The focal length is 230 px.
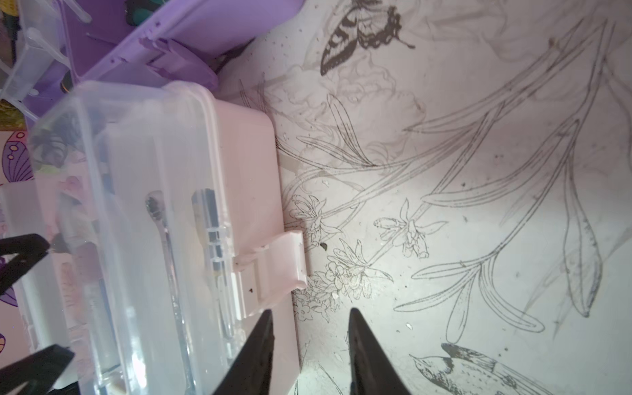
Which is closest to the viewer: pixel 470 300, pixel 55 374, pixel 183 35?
pixel 55 374

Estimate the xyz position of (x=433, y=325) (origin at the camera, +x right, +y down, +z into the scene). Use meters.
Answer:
(0.082, 0.083, 0.164)

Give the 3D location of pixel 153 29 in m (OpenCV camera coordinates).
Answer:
(-0.119, -0.114, 0.161)

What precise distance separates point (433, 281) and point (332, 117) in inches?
5.19

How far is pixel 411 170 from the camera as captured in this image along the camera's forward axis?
15.6 centimetres

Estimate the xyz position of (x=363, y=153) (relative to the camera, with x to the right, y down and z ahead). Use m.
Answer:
(0.035, -0.031, 0.170)

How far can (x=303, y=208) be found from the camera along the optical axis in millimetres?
204

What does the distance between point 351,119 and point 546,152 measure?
0.365 feet

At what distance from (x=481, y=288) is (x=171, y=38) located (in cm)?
28.4

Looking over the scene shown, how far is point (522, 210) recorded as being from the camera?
0.131 m

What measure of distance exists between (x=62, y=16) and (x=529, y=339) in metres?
0.481

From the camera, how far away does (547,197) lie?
12.5 cm

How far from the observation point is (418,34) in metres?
0.142

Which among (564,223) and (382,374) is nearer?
(382,374)

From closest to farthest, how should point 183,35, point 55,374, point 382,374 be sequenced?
point 382,374 < point 55,374 < point 183,35

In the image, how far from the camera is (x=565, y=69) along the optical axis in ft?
0.376

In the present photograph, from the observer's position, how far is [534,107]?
0.122 meters

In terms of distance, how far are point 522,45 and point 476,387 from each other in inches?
7.64

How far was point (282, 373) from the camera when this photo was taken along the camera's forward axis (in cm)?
20.7

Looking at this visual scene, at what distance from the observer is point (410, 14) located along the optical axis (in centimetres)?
14.2

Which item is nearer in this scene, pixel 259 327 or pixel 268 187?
pixel 259 327

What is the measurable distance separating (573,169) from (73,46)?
0.434 meters

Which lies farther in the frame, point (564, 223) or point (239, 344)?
point (239, 344)
